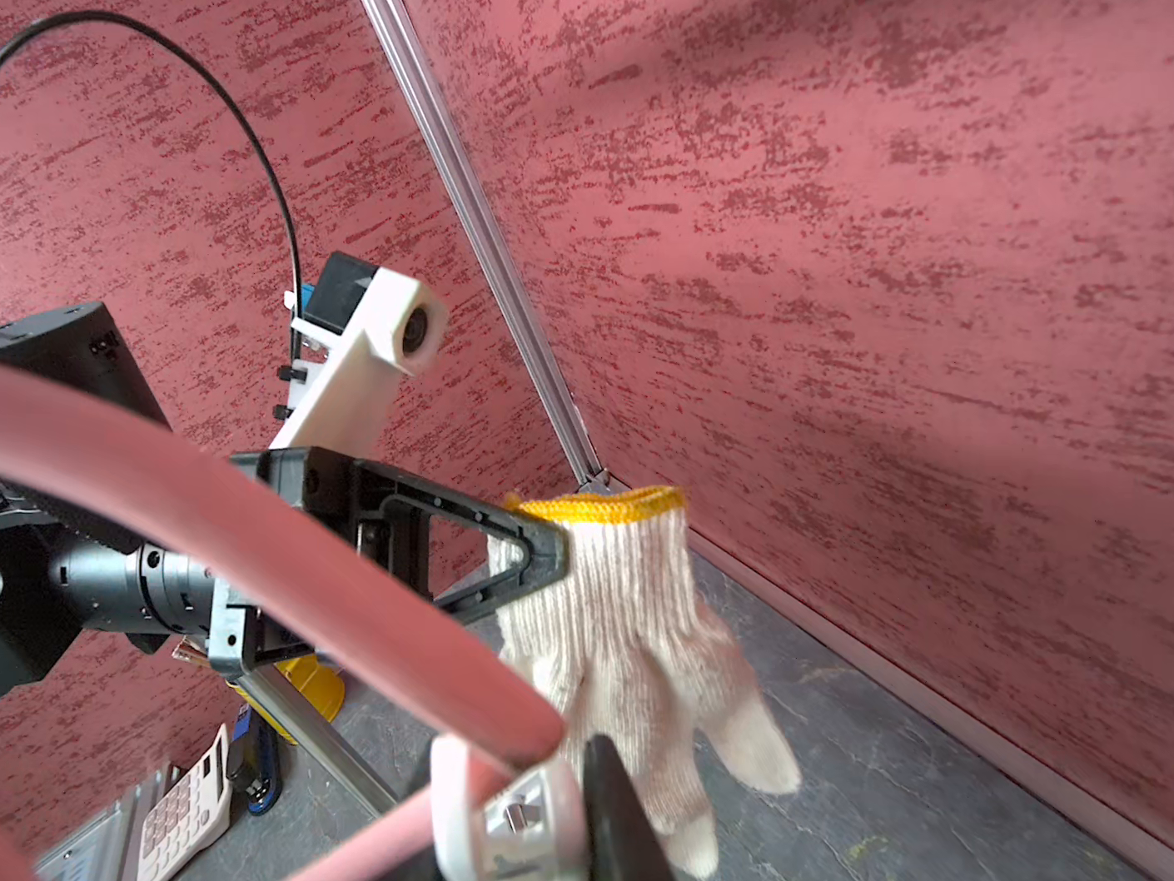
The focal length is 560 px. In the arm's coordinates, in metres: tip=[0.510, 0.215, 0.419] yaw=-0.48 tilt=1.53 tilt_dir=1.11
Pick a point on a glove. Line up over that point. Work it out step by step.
Glove: pixel (618, 643)
Going straight down, the gripper lands at: (526, 773)
Offset right in the picture: about 0.007 m
Offset up in the picture: about 0.079 m
Picture right, in the arm's axes = (cos(yaw), sin(yaw)) = (cos(-0.48), sin(-0.48)) = (0.887, -0.462)
Picture up, in the arm's axes = (-sin(yaw), cos(yaw)) = (0.462, 0.887)
Move = offset right * picture right + offset up * picture up = 0.007 * (0.887, -0.462) + 0.079 * (0.462, 0.887) = (0.043, 0.067) m
Goal = tip + move = (0.510, 0.215) + (0.043, 0.067) = (0.553, 0.282) m
Distance to move = sqrt(0.043^2 + 0.067^2) = 0.080 m
Already lined up (within 0.02 m)? 0.080 >= 0.02, so no
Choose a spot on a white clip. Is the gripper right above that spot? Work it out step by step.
White clip: pixel (512, 848)
Going straight down, the gripper lands at: (526, 773)
Offset right in the picture: about 0.003 m
Offset up in the picture: about -0.017 m
Picture right, in the arm's axes = (cos(yaw), sin(yaw)) = (cos(-0.48), sin(-0.48)) = (0.887, -0.462)
Picture up, in the arm's axes = (-sin(yaw), cos(yaw)) = (0.462, 0.887)
Move = offset right * picture right + offset up * picture up = 0.003 * (0.887, -0.462) + (-0.017) * (0.462, 0.887) = (-0.005, -0.016) m
Goal = tip + move = (0.510, 0.215) + (-0.005, -0.016) = (0.505, 0.199) m
Distance to move = sqrt((-0.005)^2 + (-0.016)^2) = 0.017 m
Lined up (within 0.02 m)? 0.017 < 0.02, so yes
